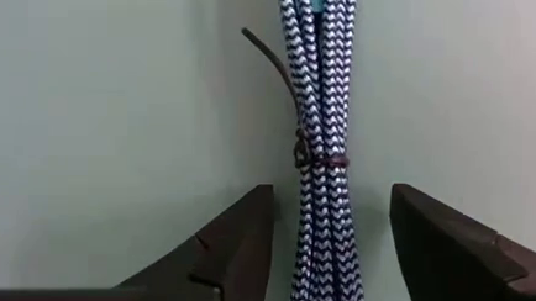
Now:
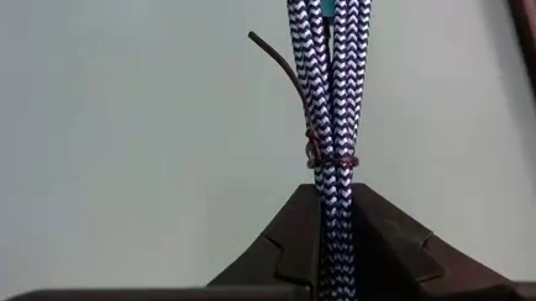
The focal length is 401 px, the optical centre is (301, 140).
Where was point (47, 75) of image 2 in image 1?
out of view
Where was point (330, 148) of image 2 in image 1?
moved
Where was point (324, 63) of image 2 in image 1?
moved
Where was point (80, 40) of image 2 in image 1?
out of view
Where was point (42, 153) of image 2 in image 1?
out of view
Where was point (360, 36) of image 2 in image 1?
moved
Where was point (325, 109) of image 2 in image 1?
moved
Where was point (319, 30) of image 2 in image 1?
moved
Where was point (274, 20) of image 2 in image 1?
out of view
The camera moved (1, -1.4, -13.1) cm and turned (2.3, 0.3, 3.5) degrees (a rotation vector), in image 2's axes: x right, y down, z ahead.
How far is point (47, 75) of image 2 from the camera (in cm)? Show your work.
Same point in image 1: out of view, so can't triangulate
Depth: about 22.8 cm
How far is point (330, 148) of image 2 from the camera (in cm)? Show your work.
Same point in image 1: it moved, so can't triangulate
Depth: about 9.7 cm
